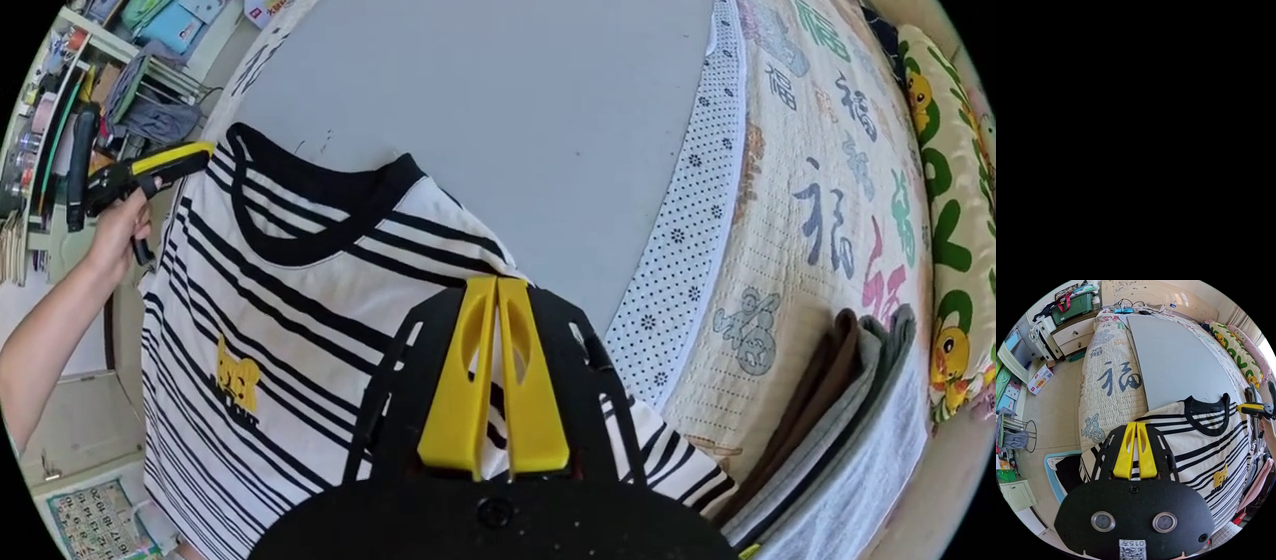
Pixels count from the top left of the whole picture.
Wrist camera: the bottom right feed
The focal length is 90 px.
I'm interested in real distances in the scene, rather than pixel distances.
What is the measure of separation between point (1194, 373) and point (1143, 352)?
17.0 cm

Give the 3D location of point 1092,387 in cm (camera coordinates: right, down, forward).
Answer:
(-11.7, -8.7, 20.6)

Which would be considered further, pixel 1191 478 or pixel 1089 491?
pixel 1191 478

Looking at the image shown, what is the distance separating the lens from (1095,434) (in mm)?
178

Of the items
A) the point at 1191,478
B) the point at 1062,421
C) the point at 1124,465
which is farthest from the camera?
the point at 1062,421

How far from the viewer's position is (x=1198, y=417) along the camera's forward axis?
16.8 centimetres

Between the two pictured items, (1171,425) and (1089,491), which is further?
(1171,425)

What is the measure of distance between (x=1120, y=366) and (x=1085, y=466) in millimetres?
279

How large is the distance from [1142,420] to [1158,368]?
0.496ft

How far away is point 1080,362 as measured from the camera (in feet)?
2.519

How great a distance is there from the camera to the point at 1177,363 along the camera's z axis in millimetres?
215

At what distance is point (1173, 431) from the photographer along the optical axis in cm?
15.6

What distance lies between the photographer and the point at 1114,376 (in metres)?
0.208

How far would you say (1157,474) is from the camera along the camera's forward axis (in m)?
0.061

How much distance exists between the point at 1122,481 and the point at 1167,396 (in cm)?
18.2

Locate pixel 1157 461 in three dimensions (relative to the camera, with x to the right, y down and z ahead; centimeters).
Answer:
(1.9, 3.6, 6.9)

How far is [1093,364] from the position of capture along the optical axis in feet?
0.742

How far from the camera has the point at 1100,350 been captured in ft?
0.783

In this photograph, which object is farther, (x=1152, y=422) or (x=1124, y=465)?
(x=1152, y=422)

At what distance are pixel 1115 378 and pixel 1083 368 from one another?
16.2 cm

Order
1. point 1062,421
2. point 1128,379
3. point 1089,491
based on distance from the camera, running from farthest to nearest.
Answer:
1. point 1062,421
2. point 1128,379
3. point 1089,491

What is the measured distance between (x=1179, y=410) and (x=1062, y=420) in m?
0.888

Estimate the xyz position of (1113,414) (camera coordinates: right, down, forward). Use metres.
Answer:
(-0.048, -0.012, 0.185)
